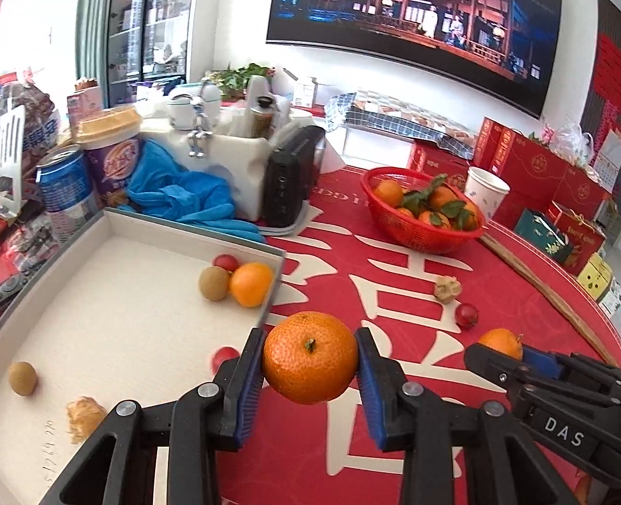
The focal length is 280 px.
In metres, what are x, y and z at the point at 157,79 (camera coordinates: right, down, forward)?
(-1.086, -1.257, 1.520)

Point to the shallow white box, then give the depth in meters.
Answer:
[101, 320], 0.182 meters

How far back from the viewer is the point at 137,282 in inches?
8.71

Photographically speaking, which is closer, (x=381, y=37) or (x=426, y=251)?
(x=426, y=251)

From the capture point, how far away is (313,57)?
5.059 ft

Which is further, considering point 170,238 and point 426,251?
point 426,251

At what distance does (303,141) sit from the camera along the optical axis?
30.8 cm

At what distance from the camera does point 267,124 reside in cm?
26.2

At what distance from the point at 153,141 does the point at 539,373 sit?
1.286 feet

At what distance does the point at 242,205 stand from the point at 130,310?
164 mm

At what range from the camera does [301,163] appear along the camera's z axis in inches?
10.69

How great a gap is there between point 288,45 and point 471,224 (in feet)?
5.850

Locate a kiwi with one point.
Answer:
(214,284)

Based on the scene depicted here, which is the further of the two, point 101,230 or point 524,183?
point 524,183

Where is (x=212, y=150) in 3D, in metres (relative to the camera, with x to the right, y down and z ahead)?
(-0.101, -0.108, 0.267)

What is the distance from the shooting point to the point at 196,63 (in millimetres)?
1520

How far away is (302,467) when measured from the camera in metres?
0.133

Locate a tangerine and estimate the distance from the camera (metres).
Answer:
(310,357), 0.091 metres

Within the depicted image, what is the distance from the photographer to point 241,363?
88 millimetres

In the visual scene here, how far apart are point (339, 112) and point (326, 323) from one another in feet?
5.101
